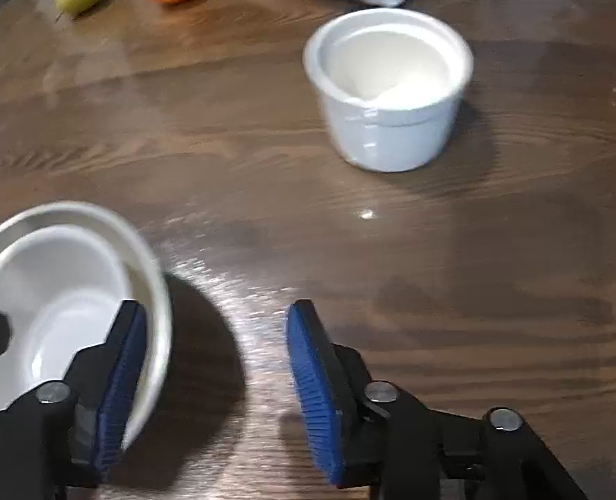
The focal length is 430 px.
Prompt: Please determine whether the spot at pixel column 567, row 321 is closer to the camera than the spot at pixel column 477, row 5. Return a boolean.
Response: True

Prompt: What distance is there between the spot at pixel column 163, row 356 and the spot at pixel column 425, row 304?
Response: 12.7 cm

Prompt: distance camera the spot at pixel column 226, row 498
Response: 17.6 cm

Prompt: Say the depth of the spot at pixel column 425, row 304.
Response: 20.9 cm

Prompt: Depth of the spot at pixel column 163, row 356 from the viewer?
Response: 15.2 cm

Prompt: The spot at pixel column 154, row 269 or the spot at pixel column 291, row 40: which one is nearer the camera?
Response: The spot at pixel column 154, row 269

